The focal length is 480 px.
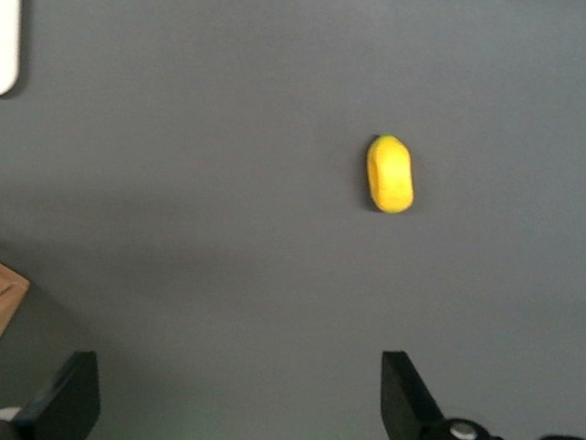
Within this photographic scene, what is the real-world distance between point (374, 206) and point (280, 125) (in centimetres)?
14.8

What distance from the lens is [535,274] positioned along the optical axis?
0.619 metres

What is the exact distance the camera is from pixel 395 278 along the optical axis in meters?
0.610

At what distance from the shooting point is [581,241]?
2.000 ft

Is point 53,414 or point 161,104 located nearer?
point 53,414

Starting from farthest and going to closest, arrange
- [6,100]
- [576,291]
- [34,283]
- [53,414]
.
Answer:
[576,291] → [34,283] → [6,100] → [53,414]

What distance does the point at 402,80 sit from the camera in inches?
21.19

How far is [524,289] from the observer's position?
625mm

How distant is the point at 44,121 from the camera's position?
20.79 inches

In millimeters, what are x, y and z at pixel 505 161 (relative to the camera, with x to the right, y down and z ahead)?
(248, -69, 573)

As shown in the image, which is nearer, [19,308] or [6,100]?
[6,100]

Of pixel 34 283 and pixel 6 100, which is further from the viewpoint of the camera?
pixel 34 283

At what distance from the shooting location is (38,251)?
57.4 centimetres

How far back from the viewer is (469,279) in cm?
61.6

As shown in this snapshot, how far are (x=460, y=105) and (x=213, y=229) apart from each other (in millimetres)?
320

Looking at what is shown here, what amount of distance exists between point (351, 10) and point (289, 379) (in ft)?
1.512

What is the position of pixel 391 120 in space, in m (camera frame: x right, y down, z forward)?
(0.112, -0.114, 0.551)

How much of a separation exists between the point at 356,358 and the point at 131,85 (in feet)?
1.436

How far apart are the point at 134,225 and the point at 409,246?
0.334 metres

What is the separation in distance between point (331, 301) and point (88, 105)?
0.374 meters

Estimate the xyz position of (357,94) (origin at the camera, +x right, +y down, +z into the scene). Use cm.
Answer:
(7.2, -14.2, 54.0)

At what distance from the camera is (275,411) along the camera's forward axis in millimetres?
659

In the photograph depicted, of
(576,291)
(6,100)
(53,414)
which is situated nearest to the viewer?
(53,414)
